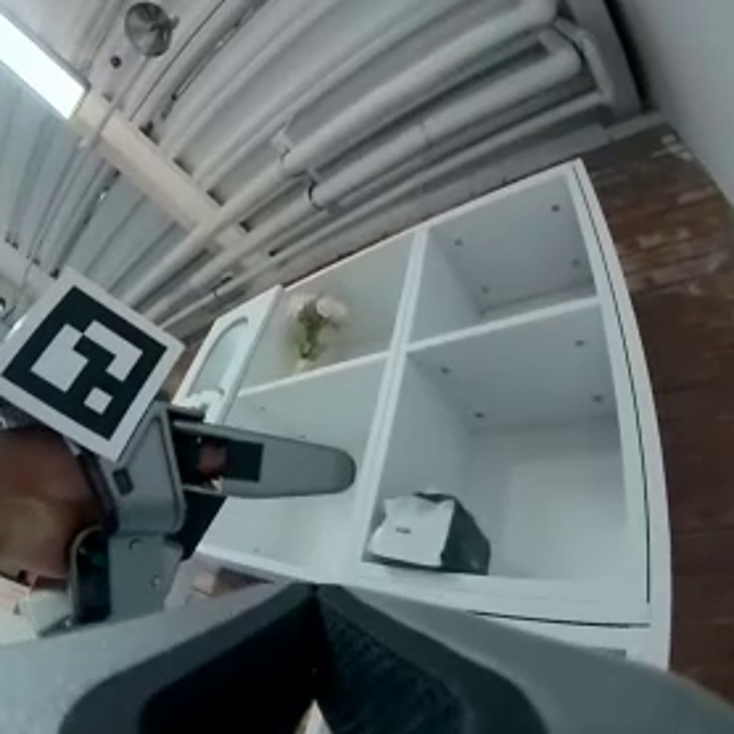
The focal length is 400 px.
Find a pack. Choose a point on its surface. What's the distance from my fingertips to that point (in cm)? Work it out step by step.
Where the fingertips would meet: pixel (294, 565), depth ≈ 10.7 cm
Pack: pixel (431, 532), depth ≈ 36.1 cm
Forward = object depth − fingertip depth = 36.1 − 10.7 = 25.4 cm
Right of the fingertips ≈ 11.5 cm
Down from the fingertips ≈ 9.5 cm
Straight-line distance = √(forward² + right² + down²) = √(25.4² + 11.5² + 9.5²) = 29.5 cm
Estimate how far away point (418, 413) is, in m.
0.56
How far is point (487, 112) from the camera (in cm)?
102.2
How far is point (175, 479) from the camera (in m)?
0.17
